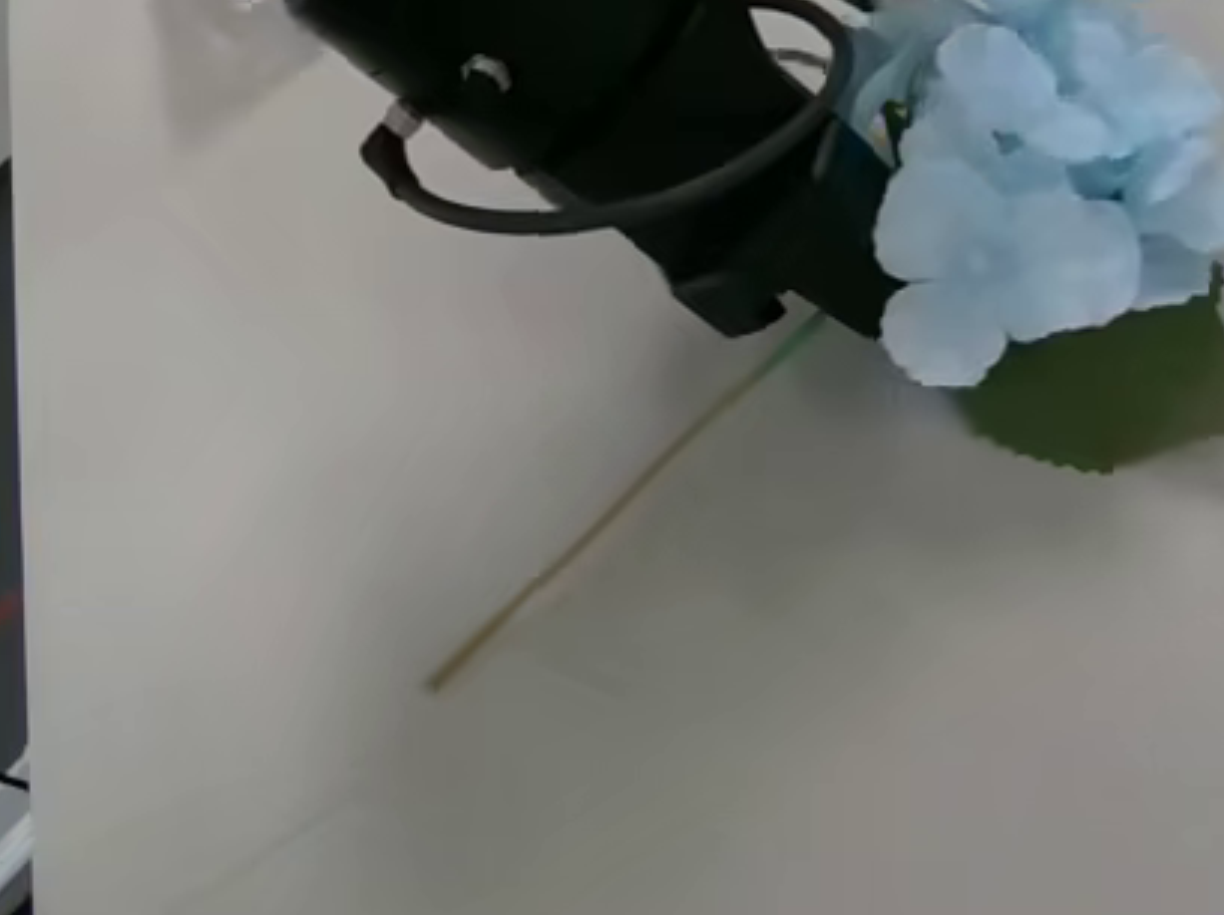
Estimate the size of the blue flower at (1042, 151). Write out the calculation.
Real size ≈ 9.2 cm
Edge pixels: (880, 214), (1212, 86)
Apparent size = √((1212 − 880)² + (214 − 86)²) = 356 px
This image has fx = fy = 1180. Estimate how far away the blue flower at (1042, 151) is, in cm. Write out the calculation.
Distance = focal length × real size ÷ apparent size = 1180 × 9.2 ÷ 356 = 30.5 cm
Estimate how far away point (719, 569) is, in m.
0.38
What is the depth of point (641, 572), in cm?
39.1
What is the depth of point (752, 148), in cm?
29.2
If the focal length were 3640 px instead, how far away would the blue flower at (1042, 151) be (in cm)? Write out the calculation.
Distance = focal length × real size ÷ apparent size = 3640 × 9.2 ÷ 356 = 94.1 cm
